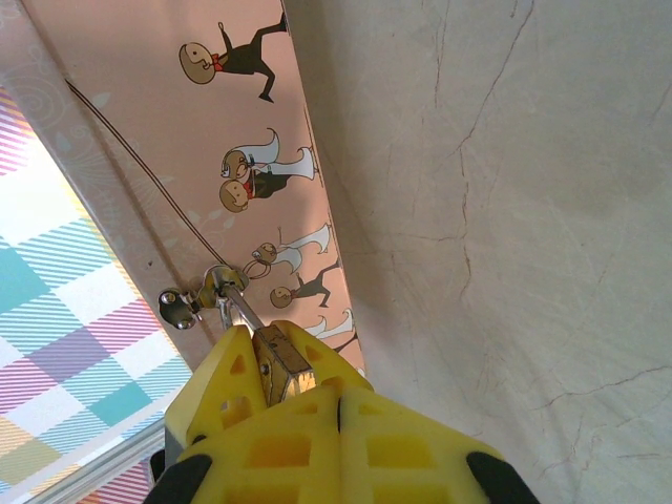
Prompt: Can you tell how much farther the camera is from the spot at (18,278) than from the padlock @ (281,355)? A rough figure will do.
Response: 43 cm

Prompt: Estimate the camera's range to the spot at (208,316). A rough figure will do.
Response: 18 cm

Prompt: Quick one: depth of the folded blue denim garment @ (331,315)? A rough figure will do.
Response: Can't see any folded blue denim garment

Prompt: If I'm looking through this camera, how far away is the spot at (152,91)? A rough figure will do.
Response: 13 cm

